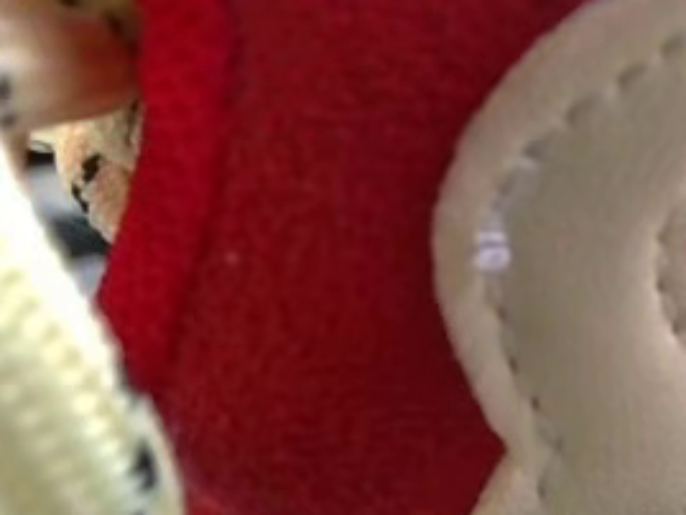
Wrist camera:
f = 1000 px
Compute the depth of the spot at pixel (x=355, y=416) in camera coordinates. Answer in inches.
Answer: 2.2 in
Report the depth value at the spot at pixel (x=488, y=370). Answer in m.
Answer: 0.052 m
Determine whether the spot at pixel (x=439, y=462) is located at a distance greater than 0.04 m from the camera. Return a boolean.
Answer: True
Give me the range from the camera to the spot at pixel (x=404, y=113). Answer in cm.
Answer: 5.1 cm
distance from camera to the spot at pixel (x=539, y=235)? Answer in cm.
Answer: 5.0 cm
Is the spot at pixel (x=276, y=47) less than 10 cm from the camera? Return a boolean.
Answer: True
